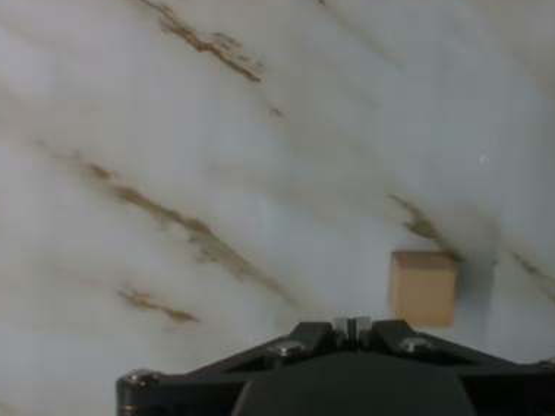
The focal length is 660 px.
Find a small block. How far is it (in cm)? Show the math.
Location: (423, 271)
Edge pixels: (390, 288), (455, 291)
Apparent size = sqrt((455 - 390)^2 + (291 - 288)^2) = 65 px
Real size: about 3.3 cm
Depth = focal length * real size / apparent size = 660 * 3.3 / 65 = 33.5 cm
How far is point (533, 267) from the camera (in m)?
0.370
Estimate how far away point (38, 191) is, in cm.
34.8
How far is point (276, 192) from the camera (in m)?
0.356
